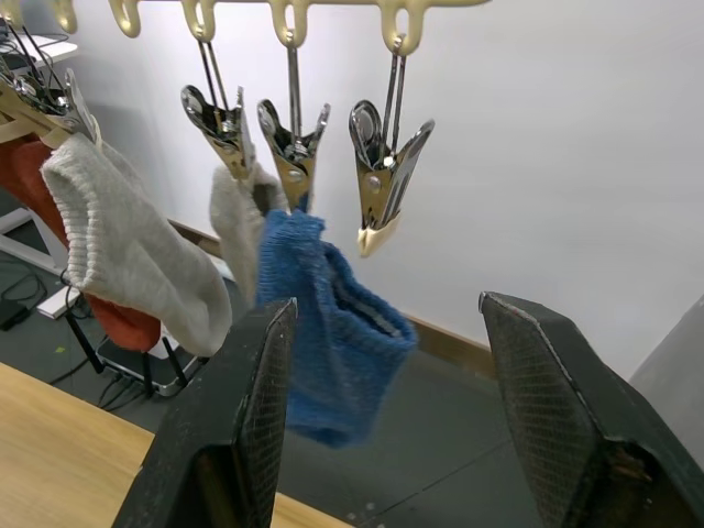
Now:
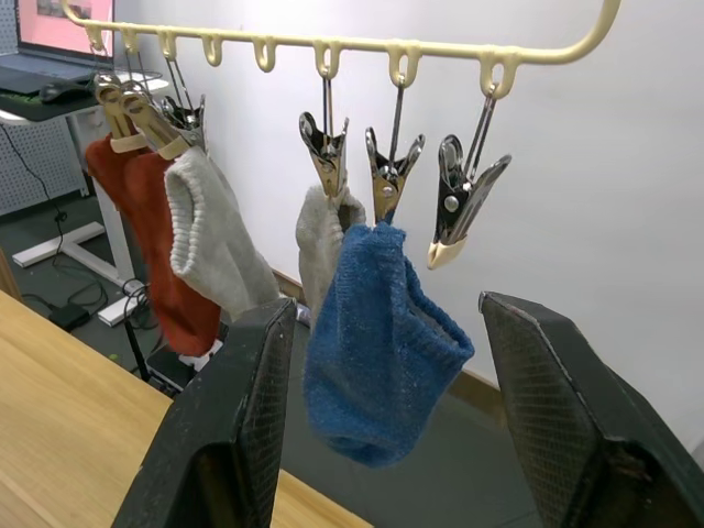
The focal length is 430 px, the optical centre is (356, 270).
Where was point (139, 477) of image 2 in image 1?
on the gripper
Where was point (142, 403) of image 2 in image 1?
[69, 417]
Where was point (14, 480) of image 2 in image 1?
out of view
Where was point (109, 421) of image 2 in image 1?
[31, 444]
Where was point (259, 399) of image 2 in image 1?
on the gripper
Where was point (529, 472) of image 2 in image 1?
on the gripper
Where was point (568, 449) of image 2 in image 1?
on the gripper
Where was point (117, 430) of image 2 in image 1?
[41, 453]
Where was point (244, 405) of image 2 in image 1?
on the gripper
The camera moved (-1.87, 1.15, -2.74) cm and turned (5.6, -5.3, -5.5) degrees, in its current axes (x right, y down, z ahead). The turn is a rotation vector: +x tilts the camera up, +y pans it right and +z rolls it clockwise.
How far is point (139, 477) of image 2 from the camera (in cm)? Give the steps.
In image 1: it moves with the camera, so can't triangulate
Estimated depth ≈ 5.7 cm
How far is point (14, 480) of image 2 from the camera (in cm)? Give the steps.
In image 1: out of view, so can't triangulate
Estimated depth ≈ 28.7 cm
